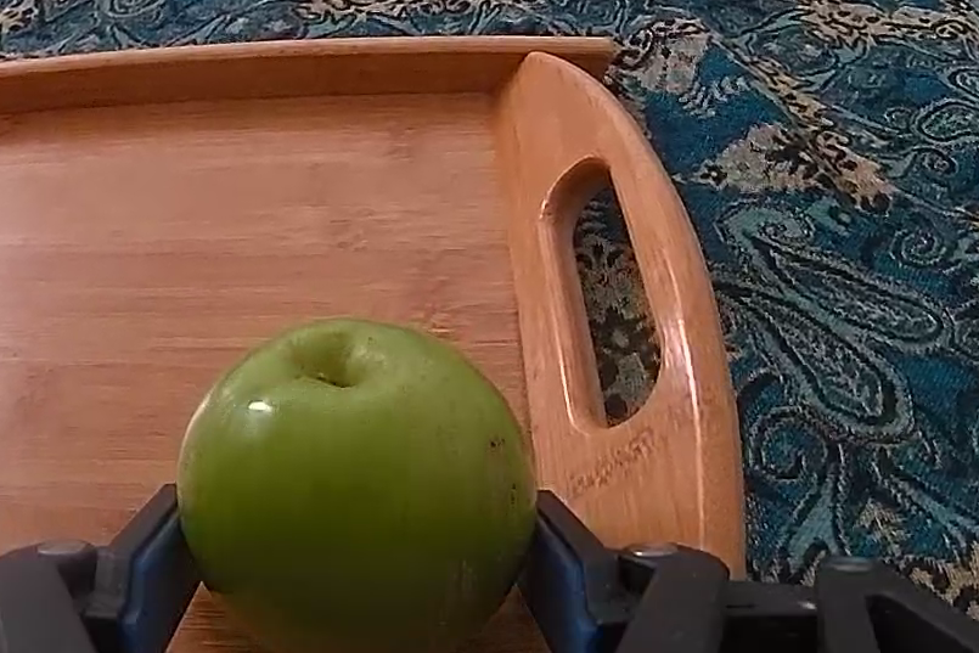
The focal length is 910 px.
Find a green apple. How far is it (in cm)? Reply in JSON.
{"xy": [359, 484], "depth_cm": 10.8}
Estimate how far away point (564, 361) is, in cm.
19.7
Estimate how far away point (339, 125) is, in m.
0.29
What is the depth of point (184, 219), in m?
0.26
